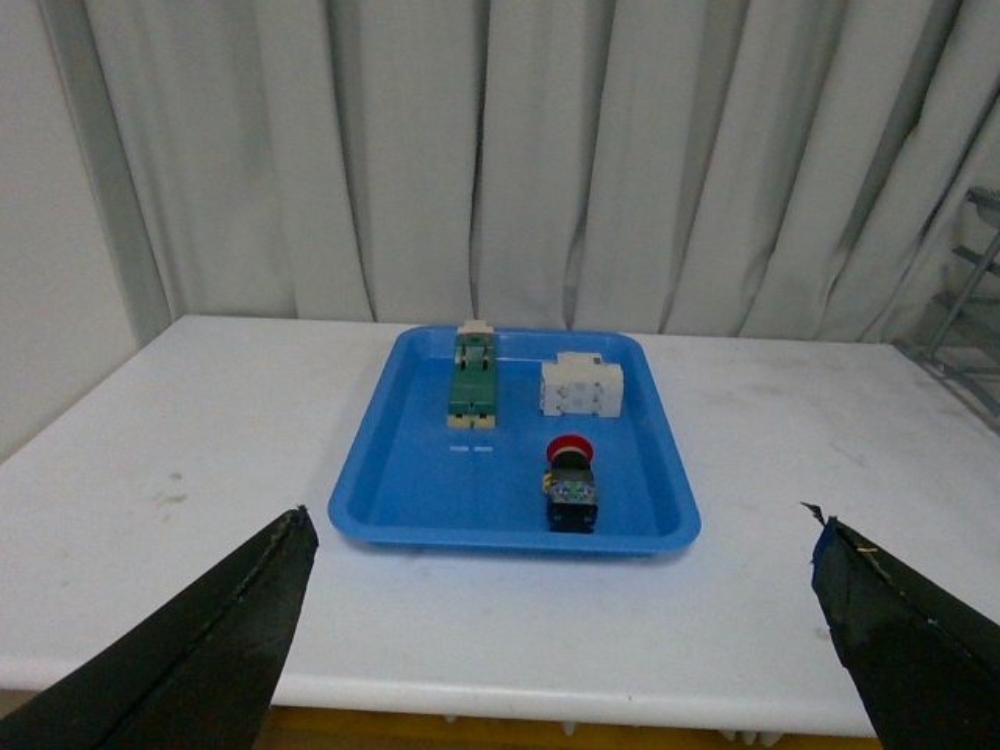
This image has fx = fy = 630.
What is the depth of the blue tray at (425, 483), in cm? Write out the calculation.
Actual size: about 25.7 cm
Edge pixels: (358, 434), (673, 446)
Size in the image = sqrt((673 - 358)^2 + (446 - 434)^2) = 315 px
Distance from the camera = focal length * actual size / size in the image = 630 * 25.7 / 315 = 51.4 cm
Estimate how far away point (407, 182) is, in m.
0.65
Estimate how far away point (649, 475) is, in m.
0.51
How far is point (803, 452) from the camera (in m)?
0.56
